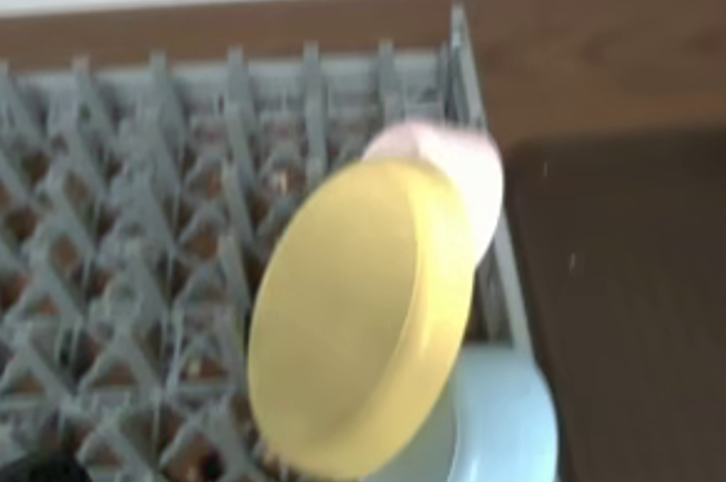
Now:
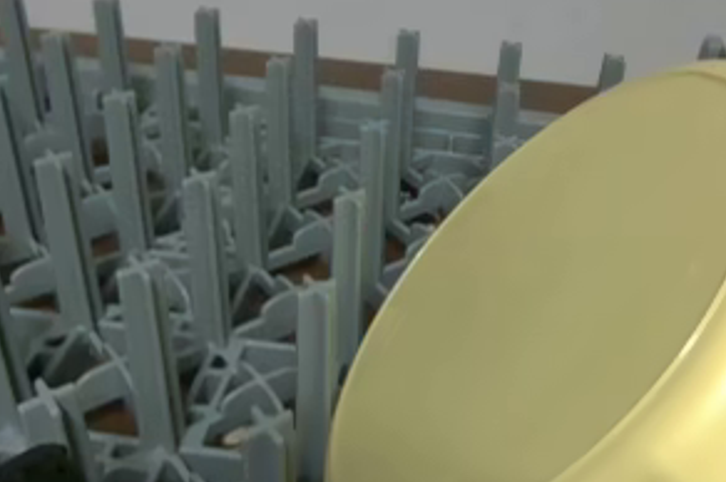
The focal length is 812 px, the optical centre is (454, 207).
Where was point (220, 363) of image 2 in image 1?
[171, 329]
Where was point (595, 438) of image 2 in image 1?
[355, 410]
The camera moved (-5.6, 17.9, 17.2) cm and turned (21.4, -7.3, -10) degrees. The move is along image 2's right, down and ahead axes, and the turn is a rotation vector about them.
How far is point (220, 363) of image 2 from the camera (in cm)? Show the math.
In image 1: (171, 329)
Lens distortion: small
Corrected for the turn = (171, 329) rotated by (-21.4, 7.3, 10) degrees = (210, 611)
Parallax in y = 611 - 363 = 248 px
Pixels from centre = 611 - 207 = 404 px
Depth = (focal length * move down - pixels from centre * move ahead) / parallax = (812 * 17.9 - 404 * 17.2) / 248 = (14534.8 - 6948.8) / 248 = 7586 / 248 = 30.6 cm
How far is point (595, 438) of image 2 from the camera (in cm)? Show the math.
In image 1: (355, 410)
Lens distortion: small
Corrected for the turn = (355, 410) rotated by (-21.4, 7.3, 10) degrees = (382, 762)
Parallax in y = 762 - 438 = 324 px
Pixels from centre = 762 - 207 = 555 px
Depth = (focal length * move down - pixels from centre * move ahead) / parallax = (812 * 17.9 - 555 * 17.2) / 324 = (14534.8 - 9546) / 324 = 4988.8 / 324 = 15.4 cm
